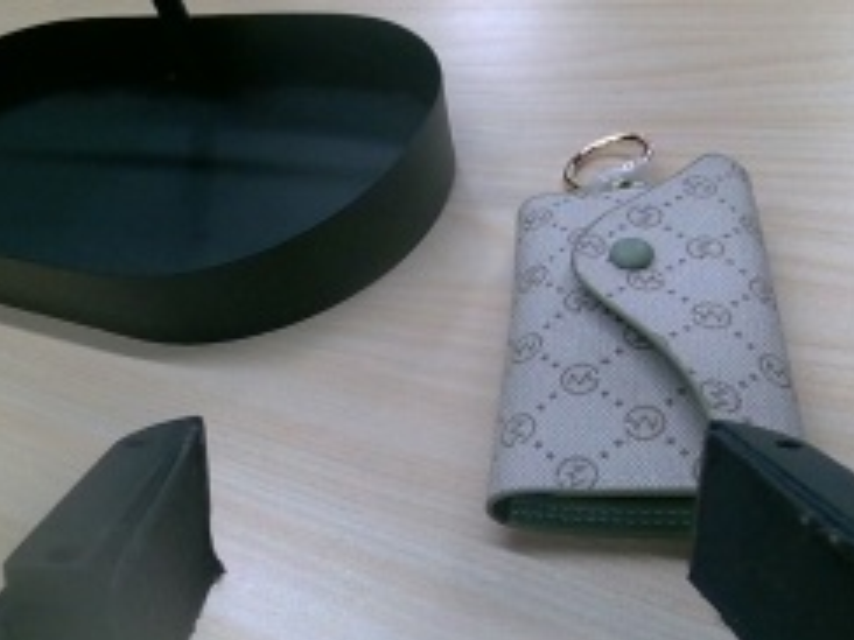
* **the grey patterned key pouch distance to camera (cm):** 16.9
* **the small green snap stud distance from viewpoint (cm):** 18.4
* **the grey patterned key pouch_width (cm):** 6.2
